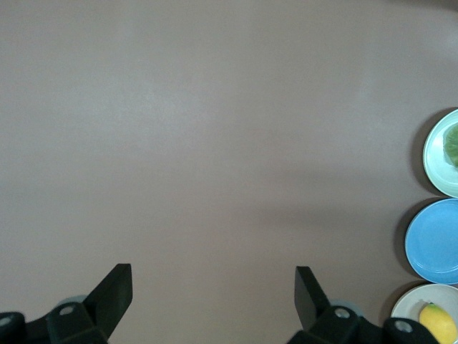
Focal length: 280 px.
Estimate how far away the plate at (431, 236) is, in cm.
64.7
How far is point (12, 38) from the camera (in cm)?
58.2
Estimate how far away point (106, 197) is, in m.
0.627
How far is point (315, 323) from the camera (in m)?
0.103
